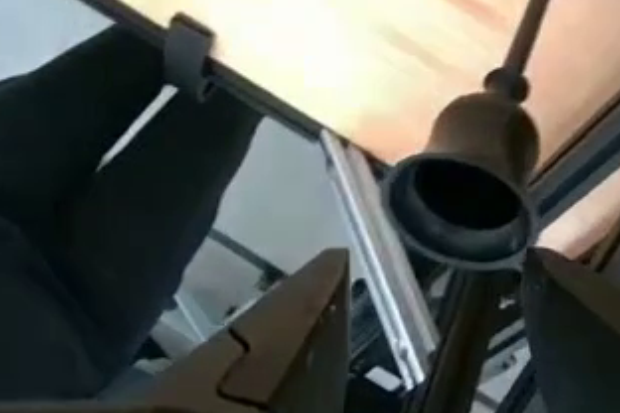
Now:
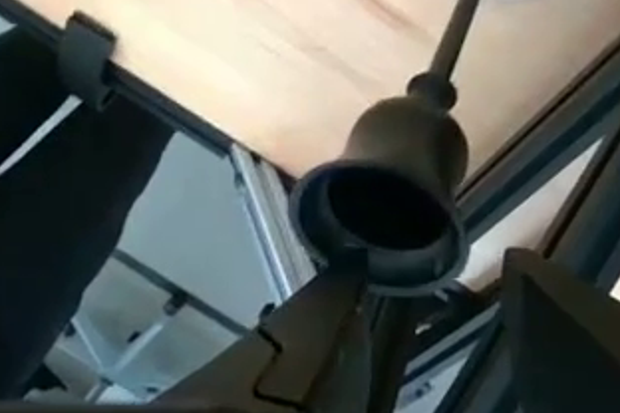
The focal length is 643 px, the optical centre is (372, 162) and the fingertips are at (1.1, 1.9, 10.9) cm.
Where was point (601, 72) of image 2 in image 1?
out of view
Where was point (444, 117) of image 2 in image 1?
[517, 110]
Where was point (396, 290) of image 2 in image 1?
[478, 265]
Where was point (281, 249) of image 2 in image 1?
[370, 229]
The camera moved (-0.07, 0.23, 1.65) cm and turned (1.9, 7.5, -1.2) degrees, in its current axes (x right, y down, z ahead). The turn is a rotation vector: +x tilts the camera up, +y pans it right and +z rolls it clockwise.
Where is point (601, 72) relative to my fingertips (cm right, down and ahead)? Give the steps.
In image 1: out of view, so can't triangulate
Estimated depth ≈ 24.7 cm
Right of the camera = (x - centre x) · depth / focal length = (601 - 372) · 24.7 / 643 = 8.8 cm
Down from the camera = (y - centre y) · depth / focal length = (72 - 162) · 24.7 / 643 = -3.5 cm
From the fingertips = (right, down, depth) - fingertips = (8.8, -3.5, 24.7) - (1.1, 1.9, 10.9) = (7.7, -5.4, 13.8) cm
Between the fingers? no
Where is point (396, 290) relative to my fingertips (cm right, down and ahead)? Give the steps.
In image 1: (478, 265)
Lens distortion: small
With the camera's turn undone = (478, 265) rotated by (-1.9, -7.5, 1.2) degrees = (391, 287)
Disparity in x = 391 - 396 = -5 px, too small to triangulate
Estimated depth ≈ 11.5 cm
Right of the camera = (x - centre x) · depth / focal length = (396 - 372) · 11.5 / 643 = 0.4 cm
Down from the camera = (y - centre y) · depth / focal length = (290 - 162) · 11.5 / 643 = 2.3 cm
From the fingertips = (right, down, depth) - fingertips = (0.4, 2.3, 11.5) - (1.1, 1.9, 10.9) = (-0.7, 0.4, 0.6) cm
Between the fingers? yes
